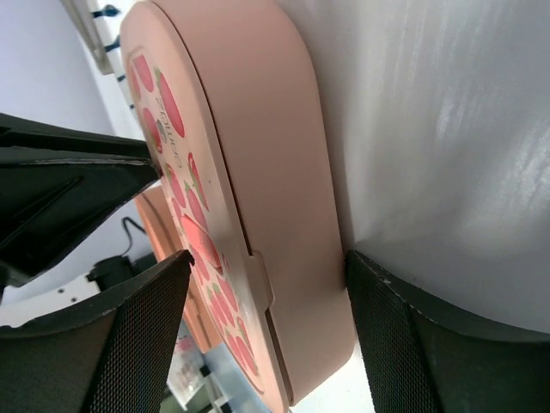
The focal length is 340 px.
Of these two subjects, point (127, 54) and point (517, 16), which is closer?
point (517, 16)

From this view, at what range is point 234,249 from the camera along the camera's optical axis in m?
0.112

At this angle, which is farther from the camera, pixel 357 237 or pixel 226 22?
pixel 357 237

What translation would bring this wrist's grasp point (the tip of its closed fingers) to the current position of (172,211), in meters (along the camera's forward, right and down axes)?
(0.039, -0.054, -0.019)

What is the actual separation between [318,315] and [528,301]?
7.1 centimetres

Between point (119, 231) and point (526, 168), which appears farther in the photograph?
point (119, 231)

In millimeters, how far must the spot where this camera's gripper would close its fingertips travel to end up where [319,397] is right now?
169

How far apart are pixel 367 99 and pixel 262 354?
0.101 metres

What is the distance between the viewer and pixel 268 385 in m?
0.144

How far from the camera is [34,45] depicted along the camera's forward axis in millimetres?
575

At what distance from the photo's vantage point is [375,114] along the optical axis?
0.337ft

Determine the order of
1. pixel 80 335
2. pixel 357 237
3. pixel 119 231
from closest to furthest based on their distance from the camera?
pixel 80 335, pixel 357 237, pixel 119 231

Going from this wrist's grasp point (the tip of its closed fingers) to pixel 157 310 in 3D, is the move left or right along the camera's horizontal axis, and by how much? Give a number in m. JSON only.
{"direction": "left", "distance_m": 0.033}

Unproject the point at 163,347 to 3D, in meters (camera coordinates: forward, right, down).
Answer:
(0.109, -0.036, 0.045)

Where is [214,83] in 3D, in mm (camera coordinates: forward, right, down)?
(94, -17, -35)

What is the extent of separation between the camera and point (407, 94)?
0.297 ft

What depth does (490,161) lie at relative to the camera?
79 millimetres

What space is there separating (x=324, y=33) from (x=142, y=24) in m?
0.060

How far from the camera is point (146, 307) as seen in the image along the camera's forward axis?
95 mm

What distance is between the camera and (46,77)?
1.994 ft

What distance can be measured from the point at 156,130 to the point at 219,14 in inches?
2.43

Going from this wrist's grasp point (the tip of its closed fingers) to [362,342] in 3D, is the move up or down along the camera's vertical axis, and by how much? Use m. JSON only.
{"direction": "down", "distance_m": 0.028}

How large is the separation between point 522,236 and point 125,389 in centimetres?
10.3

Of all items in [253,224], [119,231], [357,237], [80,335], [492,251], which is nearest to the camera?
[80,335]

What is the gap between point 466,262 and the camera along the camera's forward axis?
0.315 ft

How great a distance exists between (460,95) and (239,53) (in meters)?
0.060

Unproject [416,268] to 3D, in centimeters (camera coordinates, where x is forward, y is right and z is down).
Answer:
(11.4, 4.8, 2.0)
